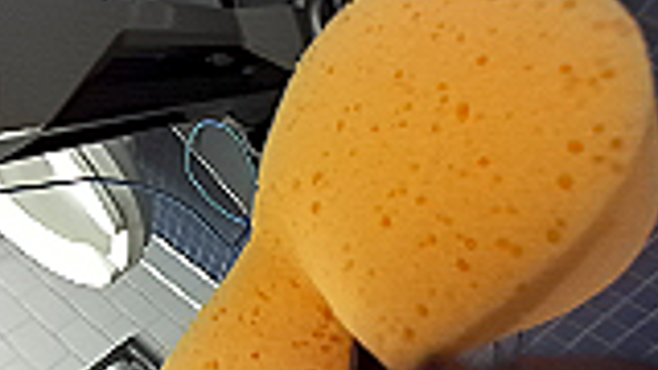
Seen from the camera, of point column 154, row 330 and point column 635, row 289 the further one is point column 154, row 330.
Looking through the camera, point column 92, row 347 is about 105cm away.
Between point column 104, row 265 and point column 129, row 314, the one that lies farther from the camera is point column 129, row 314.
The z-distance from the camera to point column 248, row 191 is 58cm.
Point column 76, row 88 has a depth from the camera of 19cm.
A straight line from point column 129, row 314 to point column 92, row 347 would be 13cm long.
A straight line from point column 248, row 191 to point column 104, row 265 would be 47cm long.
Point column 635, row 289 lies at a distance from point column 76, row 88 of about 90cm.
